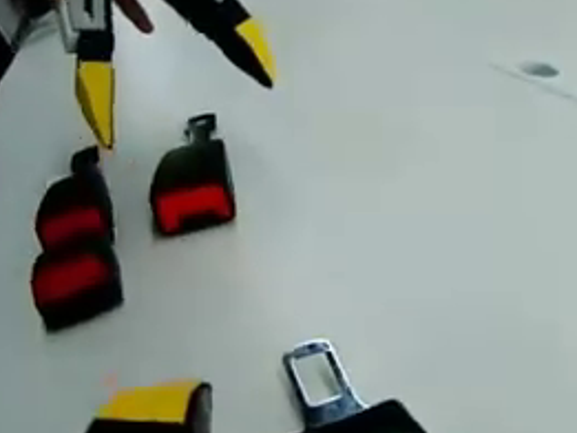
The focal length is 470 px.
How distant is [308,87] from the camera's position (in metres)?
0.43

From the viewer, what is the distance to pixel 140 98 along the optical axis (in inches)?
18.76

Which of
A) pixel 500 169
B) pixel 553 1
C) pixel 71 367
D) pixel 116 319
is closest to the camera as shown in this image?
pixel 71 367

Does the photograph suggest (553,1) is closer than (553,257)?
No

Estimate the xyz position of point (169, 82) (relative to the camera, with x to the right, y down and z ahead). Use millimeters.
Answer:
(-140, -145, 502)

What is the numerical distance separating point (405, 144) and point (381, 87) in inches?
4.40

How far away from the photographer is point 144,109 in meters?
0.45

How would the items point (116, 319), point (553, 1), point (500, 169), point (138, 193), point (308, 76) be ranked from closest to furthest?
point (116, 319) < point (500, 169) < point (138, 193) < point (308, 76) < point (553, 1)

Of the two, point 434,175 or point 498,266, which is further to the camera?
point 434,175

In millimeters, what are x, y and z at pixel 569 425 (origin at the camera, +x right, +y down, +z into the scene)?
(102, 84, 143)

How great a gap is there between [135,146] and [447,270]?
28.1 centimetres

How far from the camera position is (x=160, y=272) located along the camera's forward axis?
25.5 cm

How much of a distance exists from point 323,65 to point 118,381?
380 millimetres

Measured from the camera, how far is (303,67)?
48.1cm

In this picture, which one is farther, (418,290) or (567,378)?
(418,290)

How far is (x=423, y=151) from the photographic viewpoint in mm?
314

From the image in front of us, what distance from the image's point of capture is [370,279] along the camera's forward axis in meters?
0.23

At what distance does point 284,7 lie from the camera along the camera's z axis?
2.404 ft

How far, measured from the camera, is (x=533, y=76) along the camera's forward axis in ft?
1.30

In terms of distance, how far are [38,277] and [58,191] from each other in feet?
0.26

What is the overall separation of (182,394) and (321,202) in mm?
191

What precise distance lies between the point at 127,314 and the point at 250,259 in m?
0.07

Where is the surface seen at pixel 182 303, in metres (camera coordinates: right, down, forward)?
(-0.056, 0.044, 0.234)
